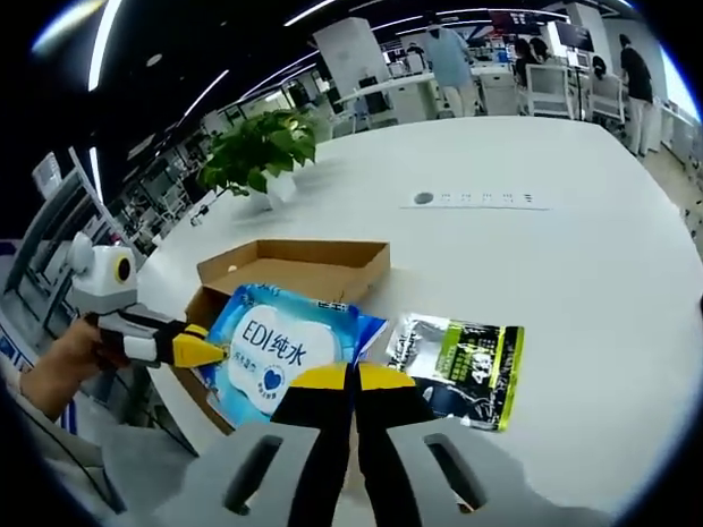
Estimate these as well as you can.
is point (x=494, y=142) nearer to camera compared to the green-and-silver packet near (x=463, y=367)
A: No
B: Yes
A: No
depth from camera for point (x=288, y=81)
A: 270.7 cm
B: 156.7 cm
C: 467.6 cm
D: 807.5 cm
C: 467.6 cm
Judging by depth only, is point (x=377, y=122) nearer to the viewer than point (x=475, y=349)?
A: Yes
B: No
B: No
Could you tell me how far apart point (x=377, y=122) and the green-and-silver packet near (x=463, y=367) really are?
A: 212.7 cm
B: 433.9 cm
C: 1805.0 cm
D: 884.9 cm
B: 433.9 cm
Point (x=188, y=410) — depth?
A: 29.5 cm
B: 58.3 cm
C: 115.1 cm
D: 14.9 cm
A: 29.5 cm
